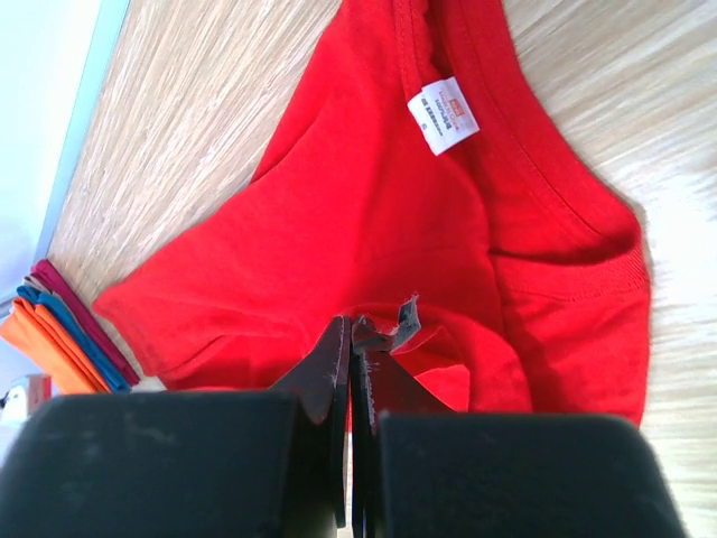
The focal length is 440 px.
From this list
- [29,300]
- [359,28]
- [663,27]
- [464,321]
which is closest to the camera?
[663,27]

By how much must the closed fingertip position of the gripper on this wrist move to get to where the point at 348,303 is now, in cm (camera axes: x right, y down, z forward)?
(-0.5, 0.5, 14.4)

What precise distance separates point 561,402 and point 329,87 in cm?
20.7

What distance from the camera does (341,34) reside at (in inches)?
7.70

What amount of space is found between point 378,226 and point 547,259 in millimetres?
92

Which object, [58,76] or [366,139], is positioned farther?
[58,76]

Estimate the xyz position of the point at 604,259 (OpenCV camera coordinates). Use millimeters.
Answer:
(105, -4, 188)

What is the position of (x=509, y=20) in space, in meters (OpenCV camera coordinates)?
(0.059, -0.098, 0.172)

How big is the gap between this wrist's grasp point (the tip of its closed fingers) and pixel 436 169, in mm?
97

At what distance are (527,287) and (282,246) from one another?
0.160 m

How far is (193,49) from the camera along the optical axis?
0.274m

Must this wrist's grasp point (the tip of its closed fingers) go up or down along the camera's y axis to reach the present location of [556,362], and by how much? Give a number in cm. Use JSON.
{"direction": "down", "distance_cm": 3.1}

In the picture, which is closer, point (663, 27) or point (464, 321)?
point (663, 27)

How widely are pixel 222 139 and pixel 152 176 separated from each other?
0.358 ft

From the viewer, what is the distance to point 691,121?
6.12 inches

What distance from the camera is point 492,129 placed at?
18.8cm

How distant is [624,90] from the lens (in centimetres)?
16.2

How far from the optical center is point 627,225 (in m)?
0.178

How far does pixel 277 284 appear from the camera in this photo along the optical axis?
1.062ft

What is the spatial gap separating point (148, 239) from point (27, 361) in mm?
616

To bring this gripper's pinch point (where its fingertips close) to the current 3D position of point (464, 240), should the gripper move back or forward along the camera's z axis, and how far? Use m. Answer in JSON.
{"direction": "forward", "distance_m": 0.072}

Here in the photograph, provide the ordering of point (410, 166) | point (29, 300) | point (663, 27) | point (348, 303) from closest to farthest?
point (663, 27) < point (410, 166) < point (348, 303) < point (29, 300)

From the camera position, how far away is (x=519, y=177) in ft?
0.634

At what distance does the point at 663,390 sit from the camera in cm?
21.0

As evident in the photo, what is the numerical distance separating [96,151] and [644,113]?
1.410 ft

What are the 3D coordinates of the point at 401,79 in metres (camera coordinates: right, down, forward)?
(0.017, -0.080, 0.184)

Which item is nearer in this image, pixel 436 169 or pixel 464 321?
pixel 436 169
